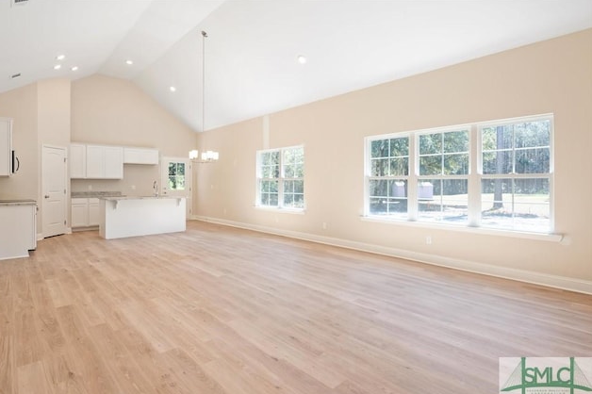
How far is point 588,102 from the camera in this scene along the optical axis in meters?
3.51

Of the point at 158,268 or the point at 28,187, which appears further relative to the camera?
the point at 28,187

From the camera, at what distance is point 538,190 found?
3.93m

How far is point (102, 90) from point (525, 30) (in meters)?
9.39

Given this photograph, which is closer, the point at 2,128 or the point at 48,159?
the point at 2,128

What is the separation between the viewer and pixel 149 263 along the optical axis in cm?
472

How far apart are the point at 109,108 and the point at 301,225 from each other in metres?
6.35

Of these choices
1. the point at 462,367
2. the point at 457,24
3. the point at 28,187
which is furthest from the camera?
the point at 28,187

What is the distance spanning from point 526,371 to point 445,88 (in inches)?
150

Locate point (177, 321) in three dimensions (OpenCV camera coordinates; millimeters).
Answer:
(-1010, 1066, 2710)

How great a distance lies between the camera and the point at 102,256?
16.9 ft

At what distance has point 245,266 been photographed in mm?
4585

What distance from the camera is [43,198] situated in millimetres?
6802

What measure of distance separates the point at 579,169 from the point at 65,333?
5.28 meters

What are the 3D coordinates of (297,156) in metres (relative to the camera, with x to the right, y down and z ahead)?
(0.03, -0.90, 7.19)

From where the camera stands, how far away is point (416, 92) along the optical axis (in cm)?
495

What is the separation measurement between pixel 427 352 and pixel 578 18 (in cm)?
388

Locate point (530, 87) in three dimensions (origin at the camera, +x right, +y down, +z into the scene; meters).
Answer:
(2.84, -1.33, 3.89)

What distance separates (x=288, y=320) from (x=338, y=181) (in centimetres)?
373

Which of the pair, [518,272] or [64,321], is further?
[518,272]

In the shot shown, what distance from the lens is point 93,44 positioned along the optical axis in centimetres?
577

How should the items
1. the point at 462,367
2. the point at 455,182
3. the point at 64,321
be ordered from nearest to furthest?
the point at 462,367
the point at 64,321
the point at 455,182

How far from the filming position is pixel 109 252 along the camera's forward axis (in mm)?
5507
